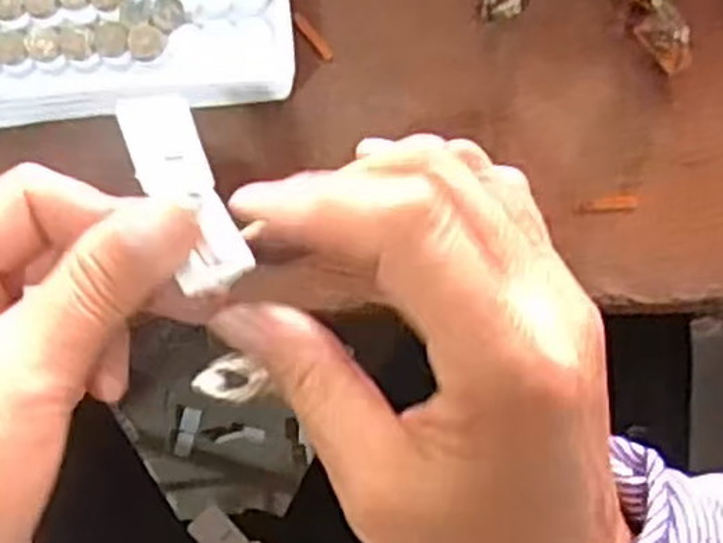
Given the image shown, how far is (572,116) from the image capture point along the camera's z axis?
1.197 feet

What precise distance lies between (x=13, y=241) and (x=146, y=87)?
0.321 feet

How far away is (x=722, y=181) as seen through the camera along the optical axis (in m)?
0.37

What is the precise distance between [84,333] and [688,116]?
0.826 feet

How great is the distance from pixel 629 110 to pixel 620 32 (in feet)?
0.10

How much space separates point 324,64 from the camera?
35.1 centimetres

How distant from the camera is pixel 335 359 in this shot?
0.769ft

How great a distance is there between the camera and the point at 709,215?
36.8cm

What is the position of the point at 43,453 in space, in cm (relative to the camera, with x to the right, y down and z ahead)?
(-7.9, 4.5, 21.3)

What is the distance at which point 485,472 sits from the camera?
8.66 inches

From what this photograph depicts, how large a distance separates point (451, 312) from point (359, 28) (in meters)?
0.18

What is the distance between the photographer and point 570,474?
222mm

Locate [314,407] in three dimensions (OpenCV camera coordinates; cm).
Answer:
(-1.3, 3.5, 23.2)

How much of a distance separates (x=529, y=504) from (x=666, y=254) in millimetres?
166

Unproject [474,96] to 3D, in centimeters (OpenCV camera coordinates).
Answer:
(3.8, -6.4, 35.9)

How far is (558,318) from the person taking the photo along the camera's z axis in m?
0.22

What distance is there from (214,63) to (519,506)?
0.593 feet

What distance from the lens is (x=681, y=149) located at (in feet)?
1.22
